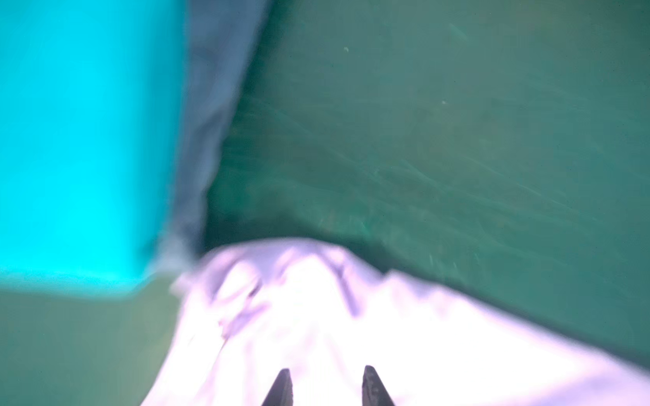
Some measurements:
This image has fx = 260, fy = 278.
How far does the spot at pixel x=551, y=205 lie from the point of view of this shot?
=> Its depth is about 153mm.
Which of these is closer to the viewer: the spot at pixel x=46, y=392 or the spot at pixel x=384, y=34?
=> It's the spot at pixel x=384, y=34.
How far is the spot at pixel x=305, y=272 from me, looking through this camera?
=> 159mm from the camera.
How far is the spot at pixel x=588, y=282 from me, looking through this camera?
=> About 155mm.
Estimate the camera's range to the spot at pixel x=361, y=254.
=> 160mm or so.
